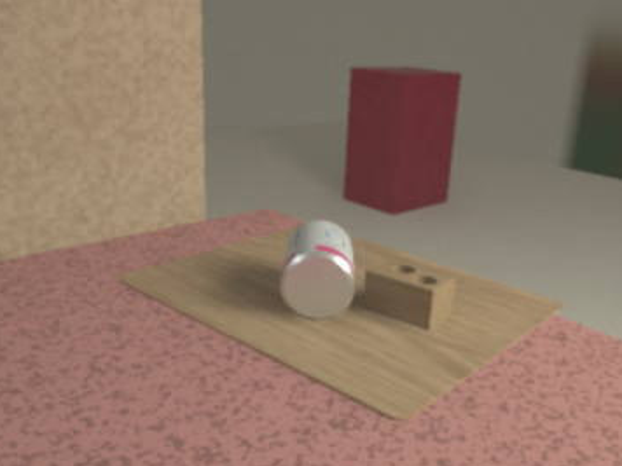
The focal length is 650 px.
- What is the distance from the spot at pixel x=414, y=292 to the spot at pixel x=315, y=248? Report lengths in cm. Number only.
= 10.8
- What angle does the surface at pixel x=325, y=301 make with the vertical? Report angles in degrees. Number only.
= 0
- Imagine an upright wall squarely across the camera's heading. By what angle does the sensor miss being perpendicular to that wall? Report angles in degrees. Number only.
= 72
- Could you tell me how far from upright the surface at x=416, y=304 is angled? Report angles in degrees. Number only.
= 0
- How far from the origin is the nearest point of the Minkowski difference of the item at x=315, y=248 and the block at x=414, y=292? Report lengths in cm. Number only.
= 1.1
